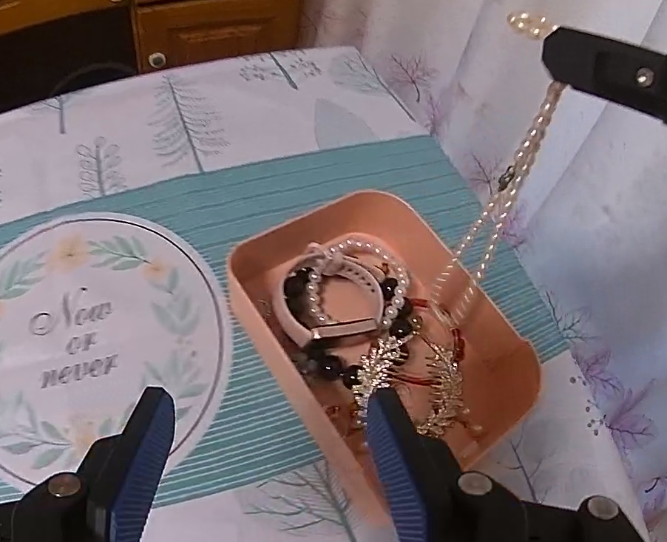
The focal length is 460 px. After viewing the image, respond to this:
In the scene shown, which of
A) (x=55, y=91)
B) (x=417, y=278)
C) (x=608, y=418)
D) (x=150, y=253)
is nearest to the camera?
(x=150, y=253)

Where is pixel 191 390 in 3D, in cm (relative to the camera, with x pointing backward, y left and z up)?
(-25.4, 8.3, -7.1)

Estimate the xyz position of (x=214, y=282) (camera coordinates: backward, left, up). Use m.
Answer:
(-0.295, 0.079, -0.008)

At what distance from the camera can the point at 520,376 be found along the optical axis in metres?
0.264

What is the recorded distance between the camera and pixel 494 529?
6.6cm

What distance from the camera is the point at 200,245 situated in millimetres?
307

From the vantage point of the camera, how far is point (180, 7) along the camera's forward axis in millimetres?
720

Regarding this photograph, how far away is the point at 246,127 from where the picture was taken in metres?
0.379

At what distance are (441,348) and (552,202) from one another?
252mm

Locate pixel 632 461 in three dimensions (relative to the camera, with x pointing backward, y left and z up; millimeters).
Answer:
(-388, -336, -203)

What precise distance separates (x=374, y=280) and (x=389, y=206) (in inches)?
2.26

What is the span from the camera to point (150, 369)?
255mm

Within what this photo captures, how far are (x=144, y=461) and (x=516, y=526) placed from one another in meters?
0.077

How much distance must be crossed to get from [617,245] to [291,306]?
308 millimetres

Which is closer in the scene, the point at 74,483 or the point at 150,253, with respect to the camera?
the point at 74,483

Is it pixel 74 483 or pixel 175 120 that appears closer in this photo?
pixel 74 483

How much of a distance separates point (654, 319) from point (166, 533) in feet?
1.495

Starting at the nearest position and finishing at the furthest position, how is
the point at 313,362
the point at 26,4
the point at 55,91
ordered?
the point at 313,362 < the point at 26,4 < the point at 55,91

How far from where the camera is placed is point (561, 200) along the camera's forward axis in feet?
1.357

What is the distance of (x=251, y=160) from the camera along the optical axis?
0.358 metres

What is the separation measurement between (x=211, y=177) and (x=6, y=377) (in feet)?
0.699

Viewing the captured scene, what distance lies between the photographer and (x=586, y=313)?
437 millimetres

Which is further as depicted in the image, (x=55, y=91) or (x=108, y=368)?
(x=55, y=91)
